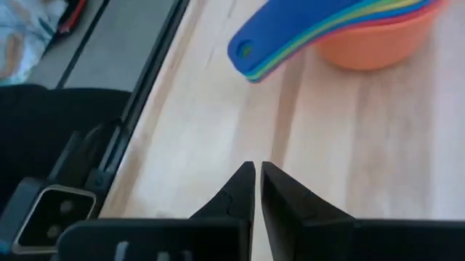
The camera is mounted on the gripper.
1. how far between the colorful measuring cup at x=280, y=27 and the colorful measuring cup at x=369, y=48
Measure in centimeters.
around 6.0 cm
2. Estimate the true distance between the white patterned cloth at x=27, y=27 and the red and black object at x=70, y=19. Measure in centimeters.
around 24.0 cm
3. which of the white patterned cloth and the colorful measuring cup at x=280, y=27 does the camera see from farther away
the white patterned cloth
